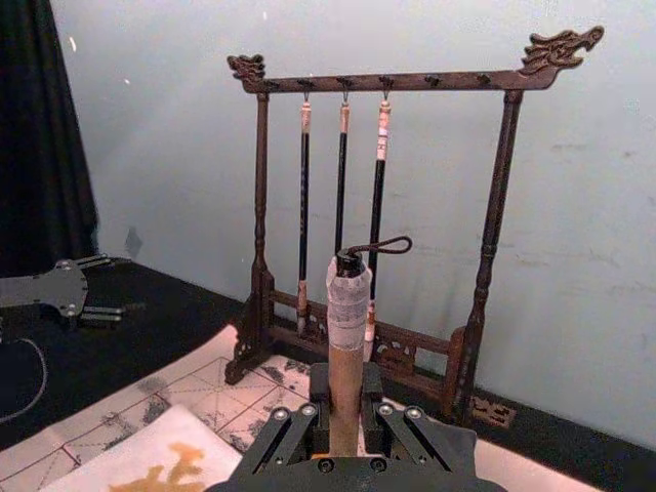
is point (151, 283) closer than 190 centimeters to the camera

yes

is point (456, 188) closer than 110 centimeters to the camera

yes

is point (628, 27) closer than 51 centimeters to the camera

yes

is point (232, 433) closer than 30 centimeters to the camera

no

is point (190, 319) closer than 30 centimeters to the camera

no

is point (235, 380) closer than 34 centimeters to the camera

no

